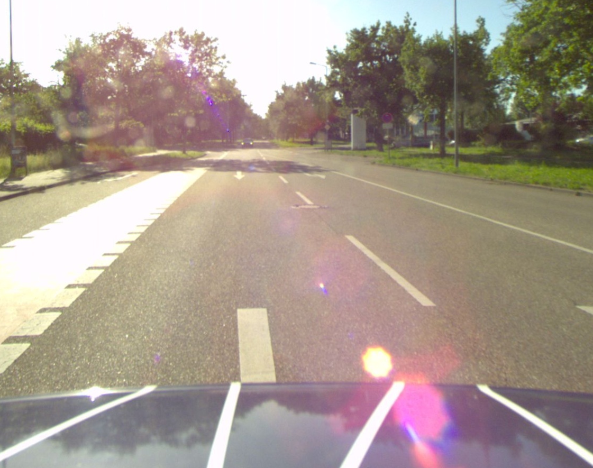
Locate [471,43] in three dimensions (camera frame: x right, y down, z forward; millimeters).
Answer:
(10512, -11622, 29268)

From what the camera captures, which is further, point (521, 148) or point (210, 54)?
point (210, 54)

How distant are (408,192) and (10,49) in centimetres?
1653

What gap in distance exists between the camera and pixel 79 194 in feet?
47.5

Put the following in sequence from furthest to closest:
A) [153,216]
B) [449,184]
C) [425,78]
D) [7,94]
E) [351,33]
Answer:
[351,33], [425,78], [7,94], [449,184], [153,216]

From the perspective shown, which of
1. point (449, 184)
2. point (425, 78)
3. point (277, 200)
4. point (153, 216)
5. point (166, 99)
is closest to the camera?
point (153, 216)

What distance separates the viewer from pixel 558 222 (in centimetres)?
1037

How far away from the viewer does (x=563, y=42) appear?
1425 centimetres

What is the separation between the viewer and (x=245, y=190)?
49.2 feet

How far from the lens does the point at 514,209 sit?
12061mm

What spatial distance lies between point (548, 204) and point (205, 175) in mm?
13028

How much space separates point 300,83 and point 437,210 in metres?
66.0

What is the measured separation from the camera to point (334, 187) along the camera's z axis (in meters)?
15.9

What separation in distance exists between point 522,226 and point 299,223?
423 cm

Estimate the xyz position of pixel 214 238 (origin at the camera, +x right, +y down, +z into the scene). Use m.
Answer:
(-1.40, 0.06, 8.03)

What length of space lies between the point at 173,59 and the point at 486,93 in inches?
1084

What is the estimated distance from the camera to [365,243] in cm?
769

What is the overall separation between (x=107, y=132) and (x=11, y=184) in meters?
48.2

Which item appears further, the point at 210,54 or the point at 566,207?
the point at 210,54

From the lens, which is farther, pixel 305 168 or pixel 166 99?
pixel 166 99

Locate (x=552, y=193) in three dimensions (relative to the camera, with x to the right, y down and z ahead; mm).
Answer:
(7426, -1315, 15388)

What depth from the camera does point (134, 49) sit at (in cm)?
3923

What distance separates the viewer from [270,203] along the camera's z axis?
39.8 ft
